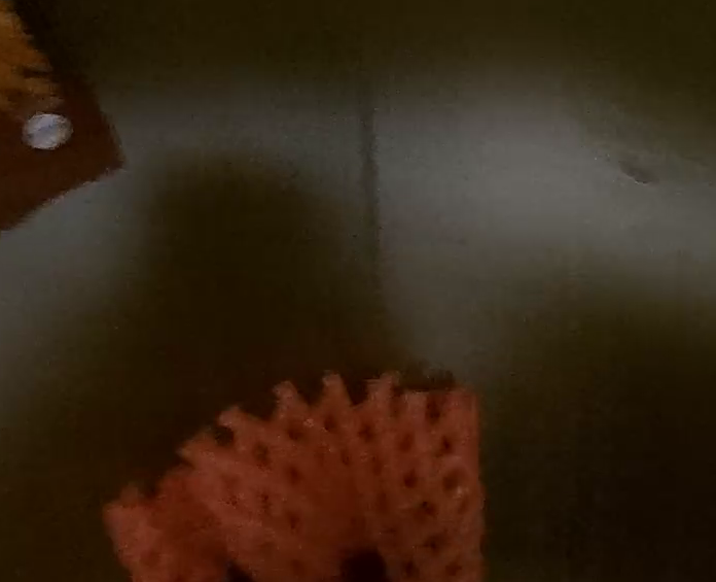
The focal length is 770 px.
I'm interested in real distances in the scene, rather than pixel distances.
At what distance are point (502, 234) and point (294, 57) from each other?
5.3cm

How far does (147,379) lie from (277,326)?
2.8 centimetres

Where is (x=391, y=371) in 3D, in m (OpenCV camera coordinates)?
(0.007, 0.016, 0.149)

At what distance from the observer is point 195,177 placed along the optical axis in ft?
0.465

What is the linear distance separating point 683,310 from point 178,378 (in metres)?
0.106

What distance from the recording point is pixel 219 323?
14.5 centimetres

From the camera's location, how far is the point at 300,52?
14.3 cm

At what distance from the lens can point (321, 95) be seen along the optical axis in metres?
0.144

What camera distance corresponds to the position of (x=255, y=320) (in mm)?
146

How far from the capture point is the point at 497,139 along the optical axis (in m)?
0.148

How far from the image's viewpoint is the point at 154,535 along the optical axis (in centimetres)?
13.4

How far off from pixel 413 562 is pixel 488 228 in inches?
2.58

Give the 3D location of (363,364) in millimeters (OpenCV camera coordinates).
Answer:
(1, 14, 149)

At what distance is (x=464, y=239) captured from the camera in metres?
0.149

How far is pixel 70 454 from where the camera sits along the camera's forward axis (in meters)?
0.145

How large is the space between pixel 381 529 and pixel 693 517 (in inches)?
3.18

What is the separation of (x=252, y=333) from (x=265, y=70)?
5.1cm

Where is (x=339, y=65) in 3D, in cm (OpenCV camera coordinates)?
(-0.3, -4.4, 14.4)
